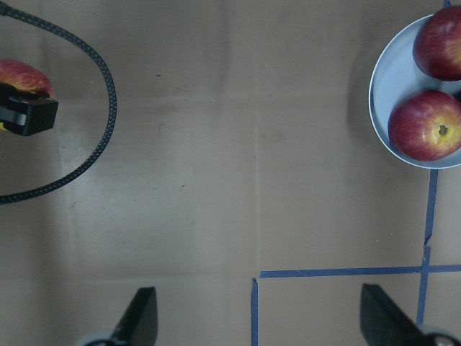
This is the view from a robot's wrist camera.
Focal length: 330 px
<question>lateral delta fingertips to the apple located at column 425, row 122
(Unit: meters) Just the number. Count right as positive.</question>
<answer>0.19</answer>
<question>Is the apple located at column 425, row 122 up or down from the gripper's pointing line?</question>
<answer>up</answer>
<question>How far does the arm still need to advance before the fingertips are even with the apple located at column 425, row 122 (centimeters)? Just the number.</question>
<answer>20</answer>
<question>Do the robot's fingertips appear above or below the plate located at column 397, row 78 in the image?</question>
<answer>below</answer>
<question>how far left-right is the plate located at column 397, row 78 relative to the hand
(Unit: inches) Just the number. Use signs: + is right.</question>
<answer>7</answer>
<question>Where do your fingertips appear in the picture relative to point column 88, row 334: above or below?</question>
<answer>above</answer>
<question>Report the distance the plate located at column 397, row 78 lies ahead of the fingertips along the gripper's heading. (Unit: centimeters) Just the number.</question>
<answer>26</answer>
